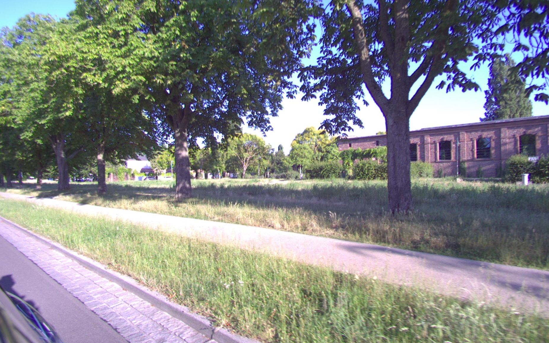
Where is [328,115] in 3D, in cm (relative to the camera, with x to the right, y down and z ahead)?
(188, -189, 1037)

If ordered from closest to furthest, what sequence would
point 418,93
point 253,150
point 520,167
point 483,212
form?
1. point 483,212
2. point 418,93
3. point 520,167
4. point 253,150

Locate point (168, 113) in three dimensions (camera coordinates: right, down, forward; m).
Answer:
(-5.18, -2.76, 14.47)

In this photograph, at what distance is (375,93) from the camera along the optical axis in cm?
761

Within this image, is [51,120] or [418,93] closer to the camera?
[418,93]

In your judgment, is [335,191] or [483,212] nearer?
[483,212]

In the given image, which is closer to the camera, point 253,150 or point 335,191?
point 335,191

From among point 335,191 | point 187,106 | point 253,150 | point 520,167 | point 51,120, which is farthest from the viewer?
point 253,150

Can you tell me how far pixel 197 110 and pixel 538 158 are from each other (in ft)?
93.7

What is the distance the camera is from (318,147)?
181 ft

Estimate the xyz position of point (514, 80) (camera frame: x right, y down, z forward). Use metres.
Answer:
(6.52, -2.40, 8.15)

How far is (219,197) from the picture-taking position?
11.0m

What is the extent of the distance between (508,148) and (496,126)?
2884 mm

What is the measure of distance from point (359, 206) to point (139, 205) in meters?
8.15

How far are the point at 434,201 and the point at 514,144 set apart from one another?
1460 inches

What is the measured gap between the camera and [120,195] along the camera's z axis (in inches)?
560

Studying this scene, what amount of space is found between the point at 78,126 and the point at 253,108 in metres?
12.5

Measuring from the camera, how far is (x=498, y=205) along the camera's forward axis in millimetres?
6651

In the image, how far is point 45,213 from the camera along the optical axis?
9298 millimetres

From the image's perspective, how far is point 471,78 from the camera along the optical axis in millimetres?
6382

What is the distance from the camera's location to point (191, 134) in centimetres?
1609

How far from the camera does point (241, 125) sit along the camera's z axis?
16.4m

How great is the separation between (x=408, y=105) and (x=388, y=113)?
1.61 feet
